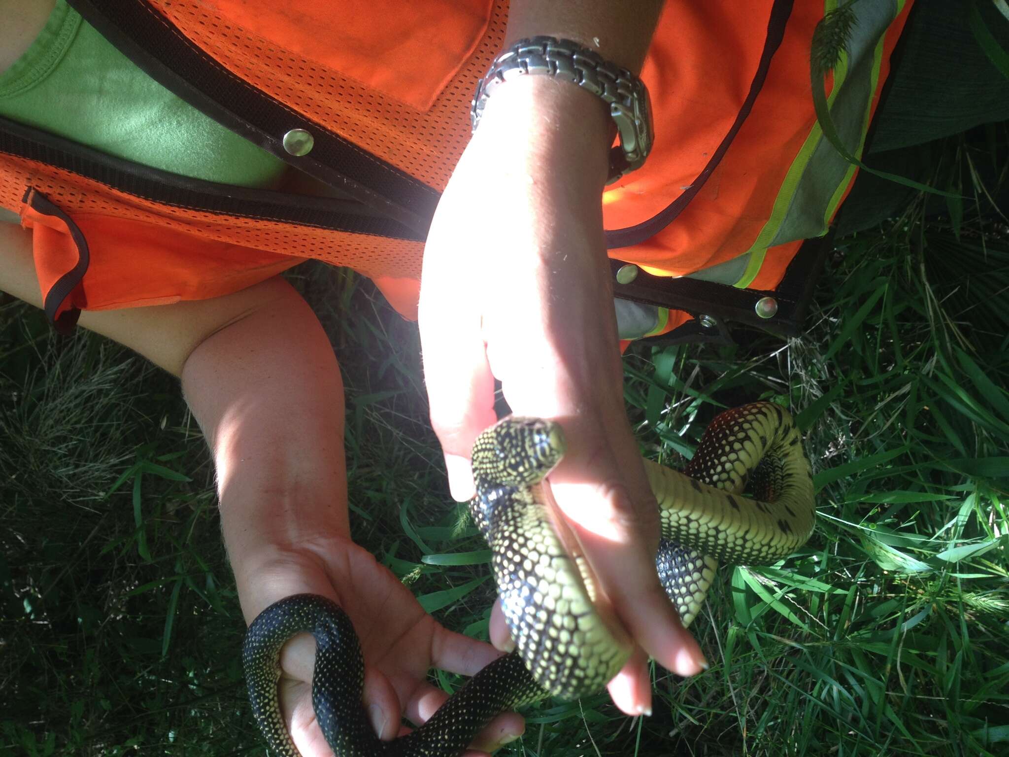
Depth reading at the point at 521,326? Roughly is fine. Don't use digits.
=> forty-one centimetres
is the wristwatch at pixel 587,79 closer than 20 centimetres to the camera
Return a boolean.
=> false
For the log: distance between the wristwatch at pixel 587,79 and the point at 569,570? Roughly is fine. Don't use digits.
=> nineteen centimetres
From the camera, how far is the point at 569,570? Roughly is fine. Don't use digits.
=> forty-three centimetres
the depth at the point at 538,205? Roughly is fine. Don't use digits.
=> forty-two centimetres
Any idea how far the point at 538,205 is from the point at 521,326? Roughly is fine. Don't use digits.
=> five centimetres
